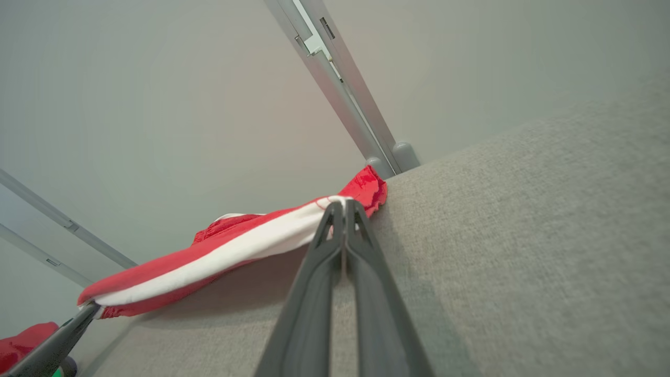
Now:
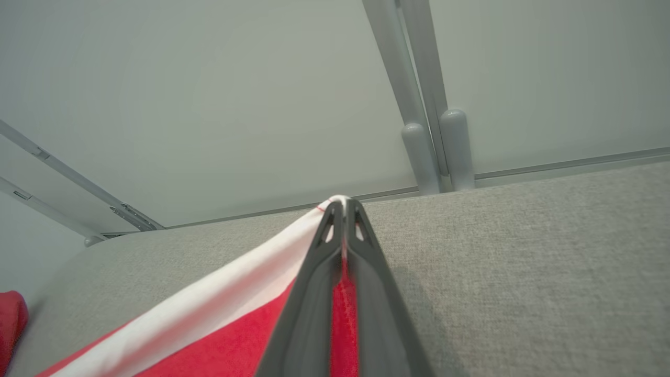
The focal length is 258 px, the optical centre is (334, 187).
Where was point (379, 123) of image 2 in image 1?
[346, 161]
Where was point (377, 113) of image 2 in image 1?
[342, 154]
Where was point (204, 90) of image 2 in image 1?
[208, 154]
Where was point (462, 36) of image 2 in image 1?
[389, 89]
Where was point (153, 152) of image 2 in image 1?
[167, 212]
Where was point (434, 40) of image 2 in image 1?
[371, 95]
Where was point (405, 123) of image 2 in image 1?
[366, 159]
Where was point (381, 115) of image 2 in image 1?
[346, 155]
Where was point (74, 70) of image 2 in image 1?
[107, 151]
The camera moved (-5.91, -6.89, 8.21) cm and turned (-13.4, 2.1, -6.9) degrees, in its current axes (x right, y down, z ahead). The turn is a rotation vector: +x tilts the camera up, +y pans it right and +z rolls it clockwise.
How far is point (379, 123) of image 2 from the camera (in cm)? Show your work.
Match in image 1: (346, 161)
Lens distortion: small
Corrected for the turn = (346, 161) rotated by (13.4, -2.1, 6.9) degrees = (344, 99)
Shift in x = 344 − 379 = -35 px
Pixels from centre = 344 − 334 = 10 px
Depth = (focal length × move right − pixels from centre × move ahead) / shift = (258 × (-5.91) − 10 × 8.21) / (-35) = (-1524.78 − 82.1) / (-35) = -1606.88 / (-35) = 45.9 cm
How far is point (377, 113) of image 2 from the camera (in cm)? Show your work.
Match in image 1: (342, 154)
Lens distortion: small
Corrected for the turn = (342, 154) rotated by (13.4, -2.1, 6.9) degrees = (341, 90)
Shift in x = 341 − 377 = -36 px
Pixels from centre = 341 − 334 = 7 px
Depth = (focal length × move right − pixels from centre × move ahead) / shift = (258 × (-5.91) − 7 × 8.21) / (-36) = (-1524.78 − 57.47) / (-36) = -1582.25 / (-36) = 44.0 cm
